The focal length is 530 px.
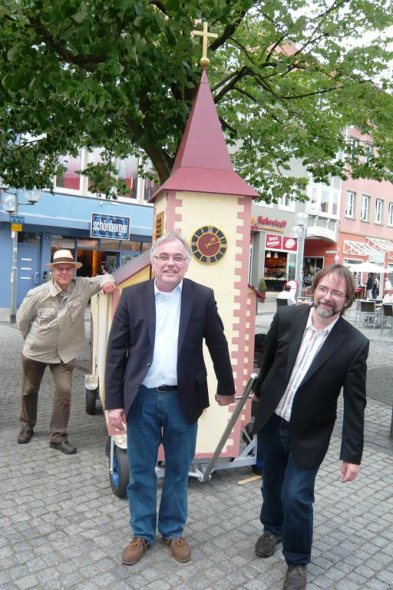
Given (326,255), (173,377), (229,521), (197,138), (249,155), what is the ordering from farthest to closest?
(326,255), (249,155), (197,138), (229,521), (173,377)

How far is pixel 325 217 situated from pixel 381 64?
85.3 feet

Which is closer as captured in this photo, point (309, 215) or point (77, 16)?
point (77, 16)

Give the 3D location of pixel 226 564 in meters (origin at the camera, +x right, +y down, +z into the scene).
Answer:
(0.19, 1.67, 3.31)

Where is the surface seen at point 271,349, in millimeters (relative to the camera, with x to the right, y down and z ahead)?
(454, 328, 3225)

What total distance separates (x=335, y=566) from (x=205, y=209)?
9.09 ft

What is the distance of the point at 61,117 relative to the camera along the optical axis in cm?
657

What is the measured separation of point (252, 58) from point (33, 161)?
469 cm

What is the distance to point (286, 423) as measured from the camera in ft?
10.3

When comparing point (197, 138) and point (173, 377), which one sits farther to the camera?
point (197, 138)

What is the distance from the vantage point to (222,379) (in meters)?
3.31

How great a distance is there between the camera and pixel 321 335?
3.01 meters

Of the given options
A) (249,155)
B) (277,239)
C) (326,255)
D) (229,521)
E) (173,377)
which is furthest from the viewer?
(326,255)

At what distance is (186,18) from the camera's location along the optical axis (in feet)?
21.7

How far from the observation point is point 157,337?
3.12 m

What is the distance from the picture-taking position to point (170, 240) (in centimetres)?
311

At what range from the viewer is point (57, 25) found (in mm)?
6281

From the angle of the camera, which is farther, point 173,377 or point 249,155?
point 249,155

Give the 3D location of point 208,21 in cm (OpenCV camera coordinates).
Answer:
(16, -364, 707)

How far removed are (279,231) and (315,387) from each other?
28.0 meters

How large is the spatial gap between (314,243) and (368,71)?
28054mm

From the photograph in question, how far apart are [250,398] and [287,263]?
2694 cm

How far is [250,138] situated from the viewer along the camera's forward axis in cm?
941
